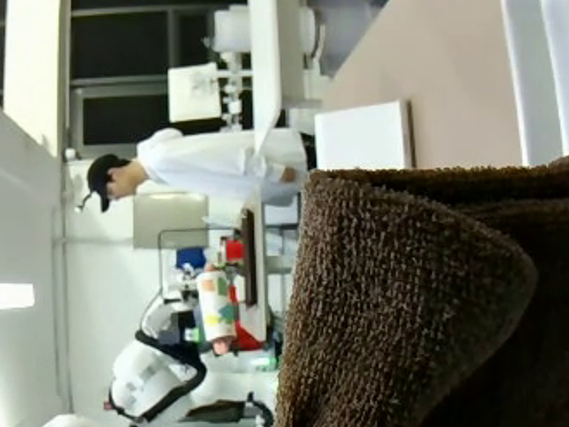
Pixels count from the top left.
Of the surface at (386, 35) and the surface at (220, 26), the lower depth value goes to the surface at (386, 35).
The Euclidean distance from the surface at (220, 26) to the surface at (95, 111) measures 1.4 meters.
The nearer to the camera, of the surface at (459, 239) and the surface at (95, 111), is the surface at (459, 239).
The distance between the lens and the surface at (175, 50) is 5.4 meters.
